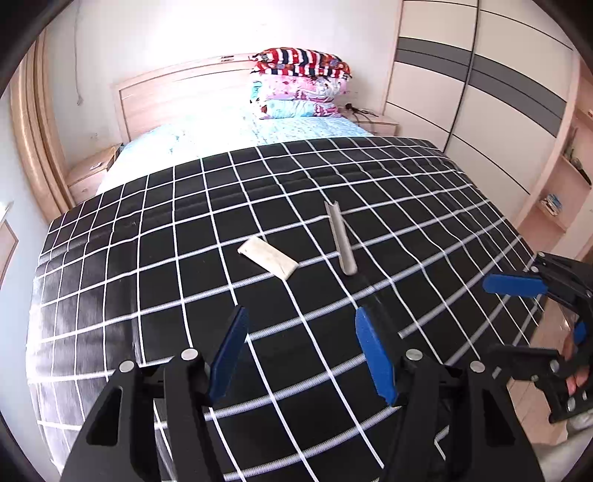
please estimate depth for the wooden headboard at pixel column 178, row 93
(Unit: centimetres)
Approximately 116.9 centimetres.

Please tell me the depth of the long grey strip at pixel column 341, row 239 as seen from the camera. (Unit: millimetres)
Approximately 228 millimetres.

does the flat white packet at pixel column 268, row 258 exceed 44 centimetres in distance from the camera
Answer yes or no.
No.

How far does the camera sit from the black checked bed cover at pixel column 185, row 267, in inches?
Approximately 8.1 inches.

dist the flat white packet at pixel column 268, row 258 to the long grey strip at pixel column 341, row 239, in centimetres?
Approximately 7.5 centimetres.

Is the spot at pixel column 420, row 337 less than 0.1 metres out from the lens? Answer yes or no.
No.

